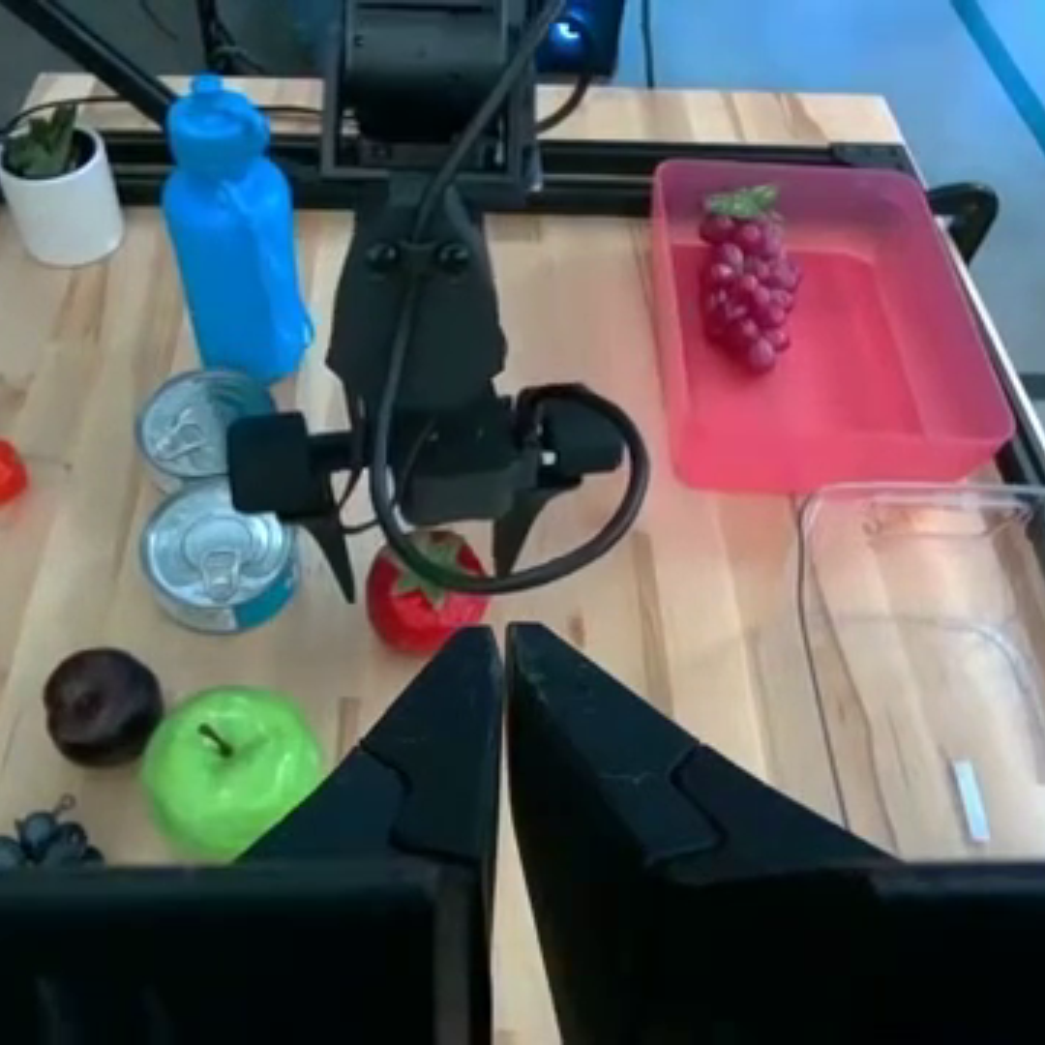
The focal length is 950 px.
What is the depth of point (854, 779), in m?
0.47
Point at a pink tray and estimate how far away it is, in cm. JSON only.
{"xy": [880, 404], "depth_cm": 62.3}
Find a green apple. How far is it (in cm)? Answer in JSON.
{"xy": [236, 756], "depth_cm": 40.8}
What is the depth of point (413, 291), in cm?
31.7
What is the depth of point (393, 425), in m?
0.36
